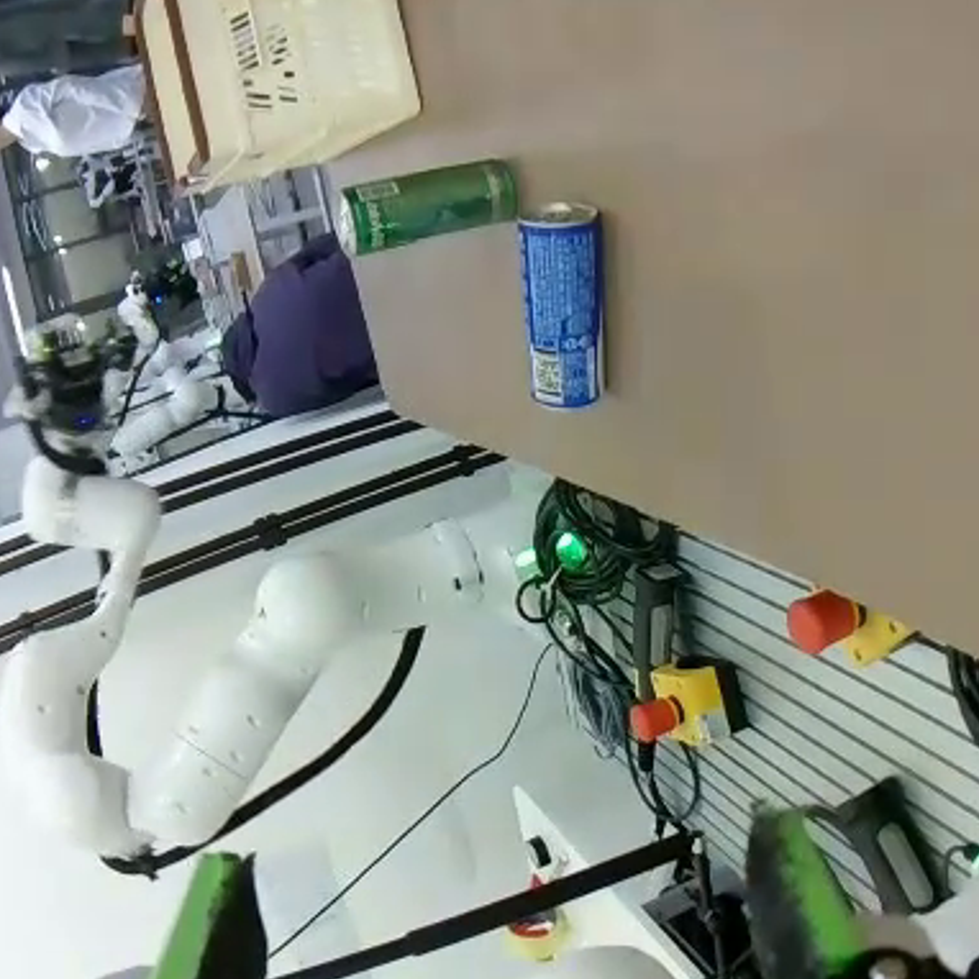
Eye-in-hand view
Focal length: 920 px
<question>A cursor meant for the green can near (x=398, y=211) was placed on the blue can near (x=562, y=262) by mistake. Which direction, as seen in this photo, corrects it: left or right?</question>
<answer>left</answer>
<question>If a robot sorting these two by position mixed up its rule and ordered them right-to-left instead of left-to-right, which comes first, the blue can near (x=562, y=262) or the green can near (x=398, y=211)?</question>
<answer>the blue can</answer>
